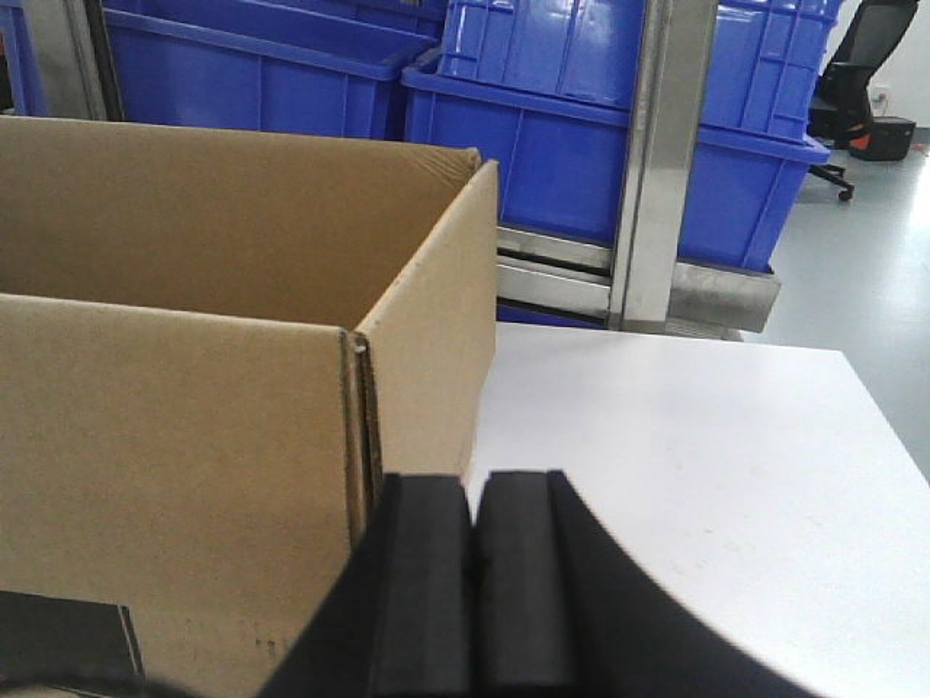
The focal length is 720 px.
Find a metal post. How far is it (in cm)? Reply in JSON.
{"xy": [679, 28], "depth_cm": 68.6}
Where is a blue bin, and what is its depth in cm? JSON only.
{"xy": [560, 149], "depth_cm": 81.0}
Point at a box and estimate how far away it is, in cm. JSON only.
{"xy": [298, 309], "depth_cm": 53.2}
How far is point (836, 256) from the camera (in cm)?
292.1
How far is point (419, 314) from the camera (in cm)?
30.4
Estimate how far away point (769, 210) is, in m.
0.826
